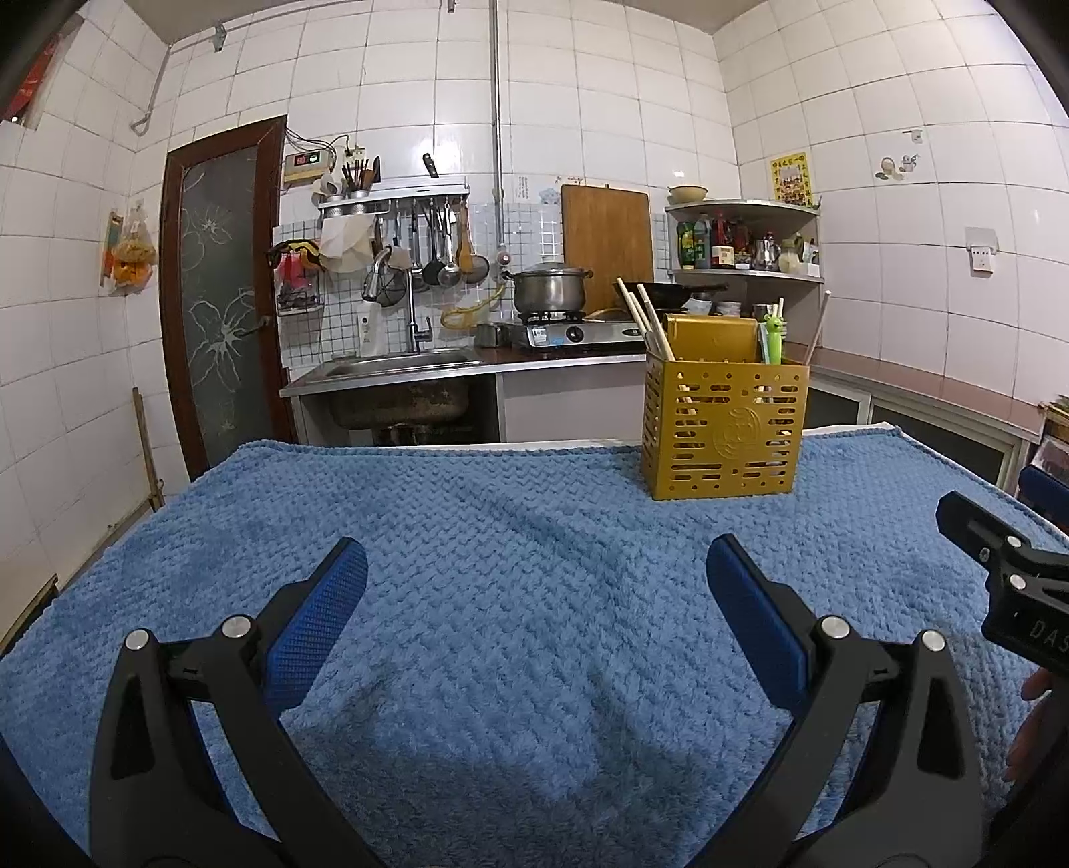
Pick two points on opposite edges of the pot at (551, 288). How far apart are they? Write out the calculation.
Real size ≈ 16.6 cm
Opposite edges: (546, 262), (548, 312)
Apparent size = √((548 - 546)² + (312 - 262)²) = 50 px
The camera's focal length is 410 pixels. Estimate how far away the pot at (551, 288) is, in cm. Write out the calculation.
Depth = focal length · real size / apparent size = 410 · 16.6 / 50 = 136.1 cm
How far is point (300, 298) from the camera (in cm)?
129.3
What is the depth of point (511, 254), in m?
1.603
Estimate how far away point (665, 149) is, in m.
1.647
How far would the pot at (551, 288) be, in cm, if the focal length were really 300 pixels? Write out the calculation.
Depth = focal length · real size / apparent size = 300 · 16.6 / 50 = 99.6 cm
